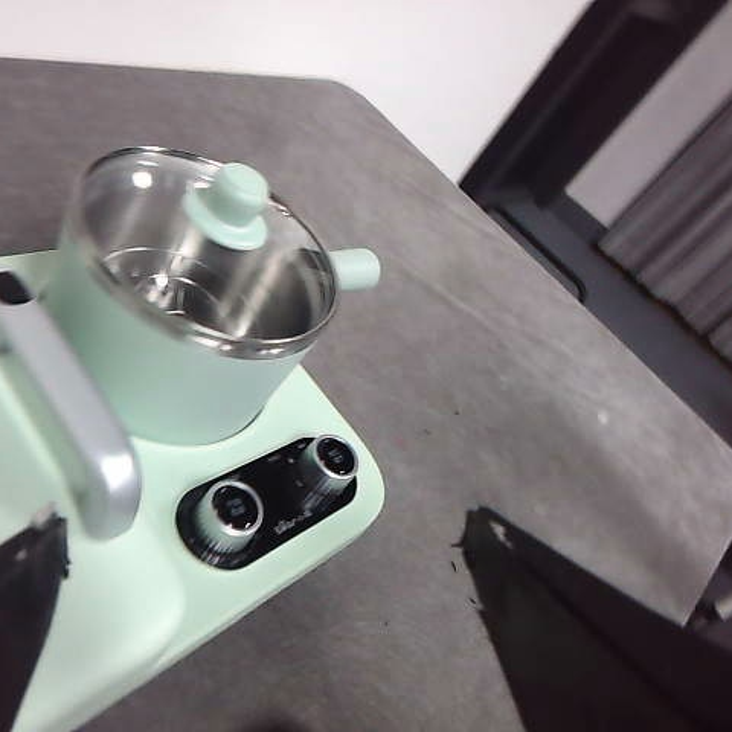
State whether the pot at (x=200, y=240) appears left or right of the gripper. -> Left.
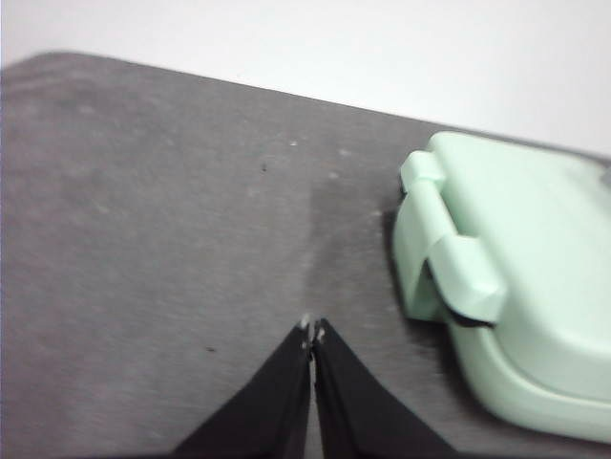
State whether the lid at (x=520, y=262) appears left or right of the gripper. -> Right.
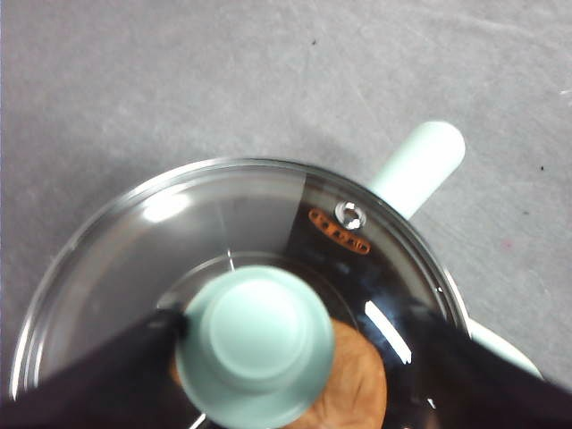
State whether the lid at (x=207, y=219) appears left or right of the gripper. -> Left.
